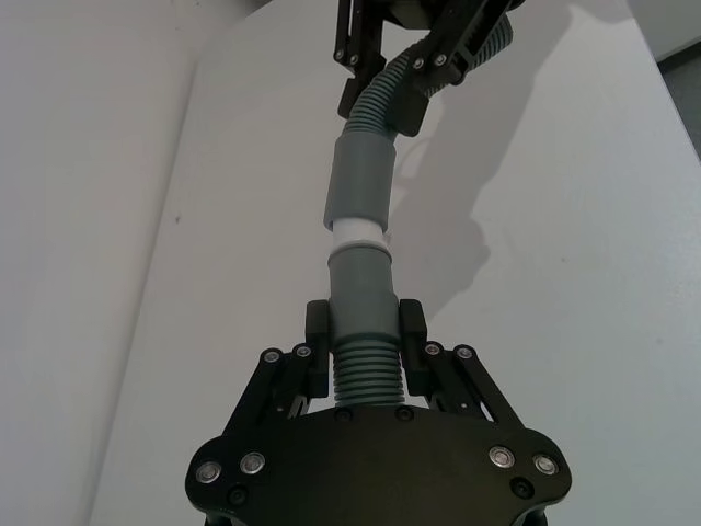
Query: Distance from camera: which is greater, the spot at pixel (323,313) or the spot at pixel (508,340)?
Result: the spot at pixel (508,340)
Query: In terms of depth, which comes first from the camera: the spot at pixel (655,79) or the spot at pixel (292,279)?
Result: the spot at pixel (655,79)
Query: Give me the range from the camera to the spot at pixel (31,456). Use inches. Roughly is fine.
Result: approximately 16 in
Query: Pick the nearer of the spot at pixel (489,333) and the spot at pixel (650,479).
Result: the spot at pixel (650,479)
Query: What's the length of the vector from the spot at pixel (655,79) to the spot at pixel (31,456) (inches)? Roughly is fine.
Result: approximately 24 in
